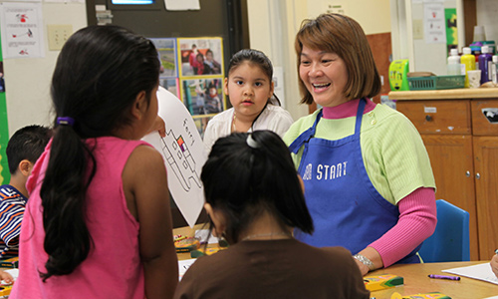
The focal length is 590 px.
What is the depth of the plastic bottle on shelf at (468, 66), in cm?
370.5
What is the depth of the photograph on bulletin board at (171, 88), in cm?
410.9
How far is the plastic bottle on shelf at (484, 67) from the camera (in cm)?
366.2
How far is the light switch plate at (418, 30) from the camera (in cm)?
433.6
